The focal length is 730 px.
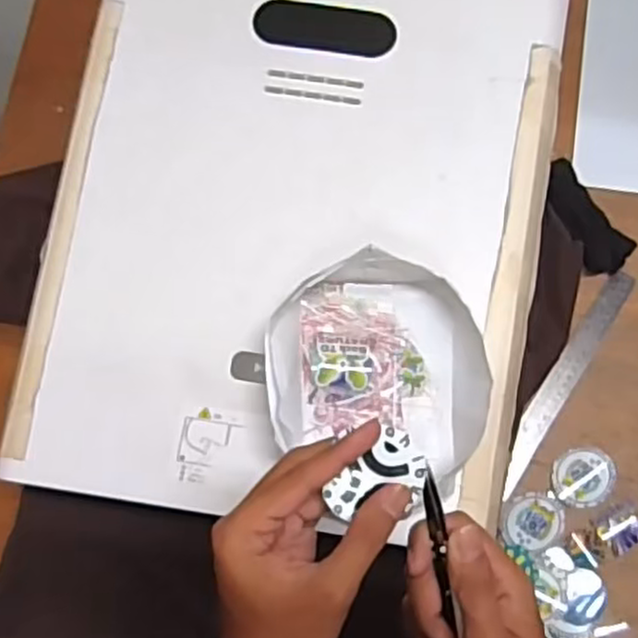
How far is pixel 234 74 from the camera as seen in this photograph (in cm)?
67.1

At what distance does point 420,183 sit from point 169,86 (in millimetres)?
232

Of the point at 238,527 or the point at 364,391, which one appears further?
the point at 364,391

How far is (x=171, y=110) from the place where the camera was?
667 mm

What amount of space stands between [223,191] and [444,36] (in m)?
0.231

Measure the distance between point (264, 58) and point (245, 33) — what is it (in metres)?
0.029

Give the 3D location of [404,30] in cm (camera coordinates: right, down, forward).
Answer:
(7.6, -24.1, 67.0)

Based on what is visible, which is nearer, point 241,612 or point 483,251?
point 241,612

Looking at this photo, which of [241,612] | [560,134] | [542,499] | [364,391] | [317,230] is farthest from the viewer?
[560,134]

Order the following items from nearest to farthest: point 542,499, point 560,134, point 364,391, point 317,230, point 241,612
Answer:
point 241,612 < point 364,391 < point 317,230 < point 542,499 < point 560,134

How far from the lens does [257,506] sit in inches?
14.26

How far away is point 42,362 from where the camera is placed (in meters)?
0.614

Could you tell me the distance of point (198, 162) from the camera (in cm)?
65.3

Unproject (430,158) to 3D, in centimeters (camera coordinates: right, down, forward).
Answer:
(9.5, -12.9, 63.0)

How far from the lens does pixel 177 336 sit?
0.608 metres

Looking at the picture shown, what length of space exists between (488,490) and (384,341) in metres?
0.145

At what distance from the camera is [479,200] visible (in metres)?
0.620

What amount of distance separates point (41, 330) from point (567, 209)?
52.7 centimetres

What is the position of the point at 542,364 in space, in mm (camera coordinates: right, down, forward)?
(229, 48, 734)

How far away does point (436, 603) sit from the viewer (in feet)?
1.244

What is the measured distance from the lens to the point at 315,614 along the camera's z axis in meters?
0.350

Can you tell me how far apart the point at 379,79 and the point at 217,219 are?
0.598 ft

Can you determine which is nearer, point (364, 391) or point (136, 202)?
point (364, 391)
